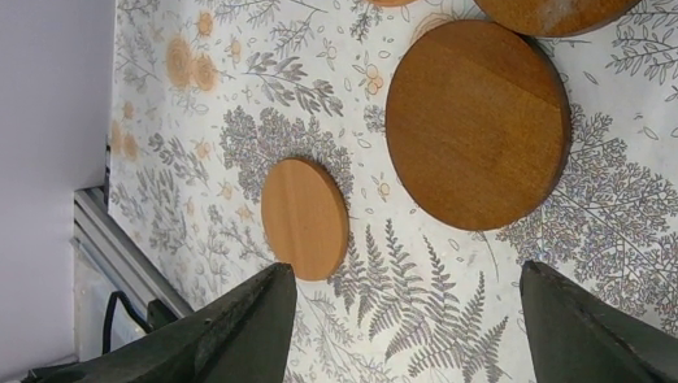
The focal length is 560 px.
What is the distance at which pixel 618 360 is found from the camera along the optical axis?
75 mm

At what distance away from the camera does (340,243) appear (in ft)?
1.25

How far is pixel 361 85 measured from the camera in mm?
352

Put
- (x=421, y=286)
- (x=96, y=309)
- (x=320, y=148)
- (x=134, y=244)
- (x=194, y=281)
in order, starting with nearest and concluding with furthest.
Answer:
(x=421, y=286) < (x=320, y=148) < (x=194, y=281) < (x=134, y=244) < (x=96, y=309)

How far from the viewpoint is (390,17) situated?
326mm

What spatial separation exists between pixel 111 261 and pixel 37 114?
0.597ft

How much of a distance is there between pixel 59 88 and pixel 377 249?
47.4 cm

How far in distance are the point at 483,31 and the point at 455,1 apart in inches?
1.25

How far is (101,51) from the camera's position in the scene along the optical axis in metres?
0.66

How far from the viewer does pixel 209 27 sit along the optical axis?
1.516ft

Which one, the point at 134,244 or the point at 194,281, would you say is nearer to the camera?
the point at 194,281

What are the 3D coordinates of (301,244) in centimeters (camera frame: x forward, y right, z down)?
(41.3, -2.5, 3.9)

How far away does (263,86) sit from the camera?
16.71 inches

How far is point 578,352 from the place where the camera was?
0.306ft

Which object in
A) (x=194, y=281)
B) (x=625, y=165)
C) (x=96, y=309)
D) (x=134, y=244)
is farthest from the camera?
(x=96, y=309)

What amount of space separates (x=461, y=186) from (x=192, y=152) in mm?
294

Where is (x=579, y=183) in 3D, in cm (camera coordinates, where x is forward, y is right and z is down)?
(25.7, 11.6, -0.4)

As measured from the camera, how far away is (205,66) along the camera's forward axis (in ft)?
1.56

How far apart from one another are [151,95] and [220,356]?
49.7cm

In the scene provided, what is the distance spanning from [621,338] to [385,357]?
1.014 ft

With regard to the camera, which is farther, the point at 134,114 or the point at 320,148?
the point at 134,114

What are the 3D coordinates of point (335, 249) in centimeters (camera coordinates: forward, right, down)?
(38.7, -0.1, 4.0)

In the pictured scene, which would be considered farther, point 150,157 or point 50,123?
point 50,123
